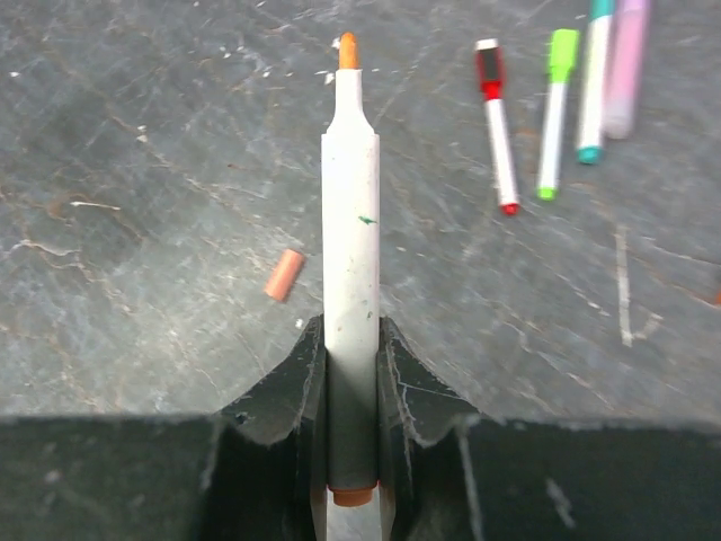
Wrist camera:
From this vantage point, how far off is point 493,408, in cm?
Close to 27.1 centimetres.
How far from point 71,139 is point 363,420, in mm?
Looks like 311 millimetres.
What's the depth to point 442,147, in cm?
Roughly 30.1 centimetres.
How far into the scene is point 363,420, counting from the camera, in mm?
112 millimetres or so.
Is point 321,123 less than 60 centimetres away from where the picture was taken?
yes
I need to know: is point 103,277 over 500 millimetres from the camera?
no
